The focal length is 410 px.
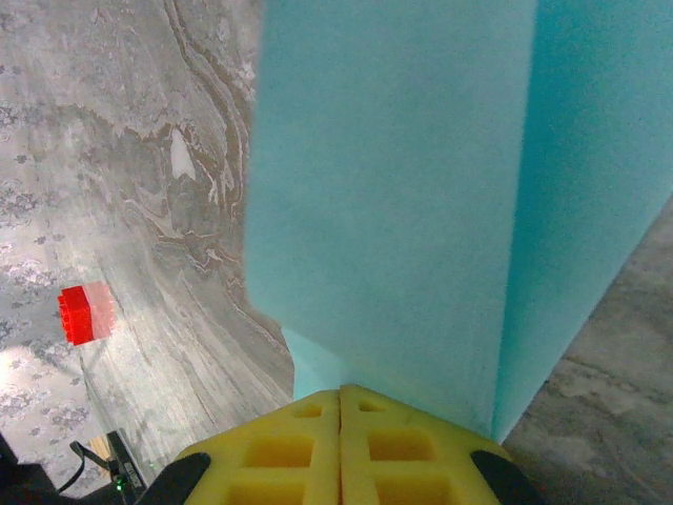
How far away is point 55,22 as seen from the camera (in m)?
0.261

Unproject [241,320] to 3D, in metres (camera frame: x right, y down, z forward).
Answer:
(-0.032, 0.022, 0.136)

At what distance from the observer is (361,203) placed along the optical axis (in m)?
0.080

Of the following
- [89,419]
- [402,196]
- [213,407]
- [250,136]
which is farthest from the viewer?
[89,419]

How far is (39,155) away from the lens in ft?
1.565

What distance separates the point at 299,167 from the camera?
9.3cm

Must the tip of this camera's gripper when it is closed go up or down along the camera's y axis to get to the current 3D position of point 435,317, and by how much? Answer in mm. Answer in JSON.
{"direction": "up", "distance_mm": 24}

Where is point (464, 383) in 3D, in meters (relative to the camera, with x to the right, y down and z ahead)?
(0.021, 0.022, 0.069)

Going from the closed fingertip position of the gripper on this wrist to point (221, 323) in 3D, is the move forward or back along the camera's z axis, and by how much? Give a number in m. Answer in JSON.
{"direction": "forward", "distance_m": 0.056}

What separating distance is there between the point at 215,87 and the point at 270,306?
64 millimetres

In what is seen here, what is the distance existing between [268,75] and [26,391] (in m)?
0.719

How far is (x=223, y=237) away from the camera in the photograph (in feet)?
0.434

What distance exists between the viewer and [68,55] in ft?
0.822

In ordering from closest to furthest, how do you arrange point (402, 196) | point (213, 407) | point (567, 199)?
point (567, 199) < point (402, 196) < point (213, 407)

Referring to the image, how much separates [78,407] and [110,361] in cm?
36.2

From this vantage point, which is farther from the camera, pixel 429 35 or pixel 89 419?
pixel 89 419

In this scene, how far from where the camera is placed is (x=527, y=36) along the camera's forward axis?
5.1cm

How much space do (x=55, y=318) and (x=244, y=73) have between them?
2.184ft

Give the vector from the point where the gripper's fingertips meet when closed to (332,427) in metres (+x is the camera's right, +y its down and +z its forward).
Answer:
(-0.002, -0.005, -0.021)

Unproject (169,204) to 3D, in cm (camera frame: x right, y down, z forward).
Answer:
(-6.8, -2.0, 16.6)

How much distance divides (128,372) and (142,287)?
13.4cm

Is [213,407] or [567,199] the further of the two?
[213,407]

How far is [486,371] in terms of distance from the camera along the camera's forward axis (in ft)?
0.215

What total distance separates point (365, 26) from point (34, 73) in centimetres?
43.4

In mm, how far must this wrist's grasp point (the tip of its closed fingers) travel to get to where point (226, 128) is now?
81

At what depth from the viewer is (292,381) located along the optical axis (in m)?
0.118
